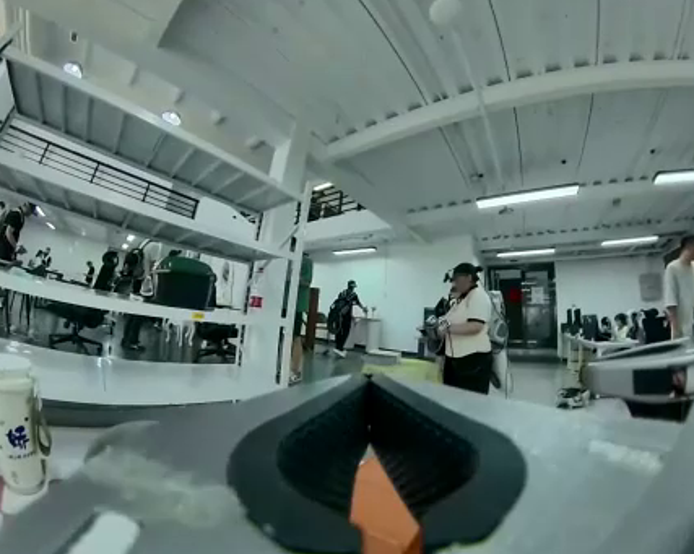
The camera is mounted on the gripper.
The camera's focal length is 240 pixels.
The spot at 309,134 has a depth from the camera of 2.198 m.
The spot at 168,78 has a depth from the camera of 1.271 m.
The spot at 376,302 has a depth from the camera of 4.969 m.
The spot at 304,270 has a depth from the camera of 2.585 m.
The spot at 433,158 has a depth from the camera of 2.449 m.
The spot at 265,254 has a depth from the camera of 1.469 m.
